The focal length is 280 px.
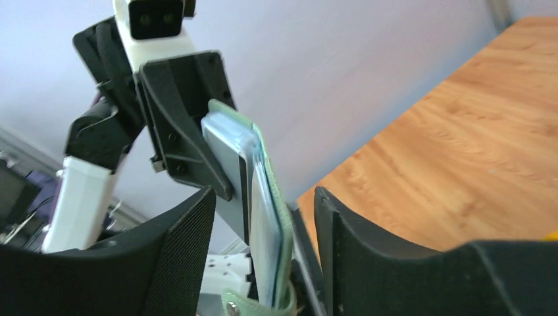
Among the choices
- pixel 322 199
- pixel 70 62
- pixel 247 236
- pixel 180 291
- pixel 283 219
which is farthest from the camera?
pixel 70 62

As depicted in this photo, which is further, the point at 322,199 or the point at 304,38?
the point at 304,38

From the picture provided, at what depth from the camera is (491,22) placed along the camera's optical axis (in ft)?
2.287

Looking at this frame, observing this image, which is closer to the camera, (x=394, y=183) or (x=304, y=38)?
(x=394, y=183)

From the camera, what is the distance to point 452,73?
696 mm

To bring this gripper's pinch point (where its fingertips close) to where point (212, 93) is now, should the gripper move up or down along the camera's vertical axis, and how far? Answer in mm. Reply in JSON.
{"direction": "up", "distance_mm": 73}

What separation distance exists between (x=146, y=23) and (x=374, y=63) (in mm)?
597

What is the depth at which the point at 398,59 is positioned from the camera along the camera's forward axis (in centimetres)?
70.0

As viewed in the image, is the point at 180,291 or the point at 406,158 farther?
the point at 406,158

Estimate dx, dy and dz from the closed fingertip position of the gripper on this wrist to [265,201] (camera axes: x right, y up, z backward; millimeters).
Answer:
(0, -5, -8)

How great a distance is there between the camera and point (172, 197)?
2.468ft

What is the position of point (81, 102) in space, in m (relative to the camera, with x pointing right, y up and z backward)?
(-0.430, 0.119, -0.618)

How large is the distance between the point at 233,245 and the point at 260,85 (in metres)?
0.484

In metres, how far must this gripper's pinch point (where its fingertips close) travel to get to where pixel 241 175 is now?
0.043

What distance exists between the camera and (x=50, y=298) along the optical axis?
45 millimetres

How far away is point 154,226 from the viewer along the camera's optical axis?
0.090 meters

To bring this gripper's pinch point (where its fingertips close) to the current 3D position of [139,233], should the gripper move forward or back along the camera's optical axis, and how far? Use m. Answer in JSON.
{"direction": "back", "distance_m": 0.065}

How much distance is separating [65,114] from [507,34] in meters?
1.028

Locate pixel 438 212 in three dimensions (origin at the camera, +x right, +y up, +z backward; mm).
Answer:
(284, -98, -492)

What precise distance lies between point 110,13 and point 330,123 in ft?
1.794

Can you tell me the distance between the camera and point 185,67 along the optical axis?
236 mm

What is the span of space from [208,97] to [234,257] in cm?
35.1

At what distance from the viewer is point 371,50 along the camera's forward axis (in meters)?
0.679

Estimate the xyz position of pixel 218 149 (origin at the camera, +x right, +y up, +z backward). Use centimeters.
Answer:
(-4.2, 0.5, -20.4)

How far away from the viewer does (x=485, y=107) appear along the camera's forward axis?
566mm

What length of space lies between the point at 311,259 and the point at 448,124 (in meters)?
0.417

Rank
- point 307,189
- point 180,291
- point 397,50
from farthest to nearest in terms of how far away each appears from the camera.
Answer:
1. point 307,189
2. point 397,50
3. point 180,291
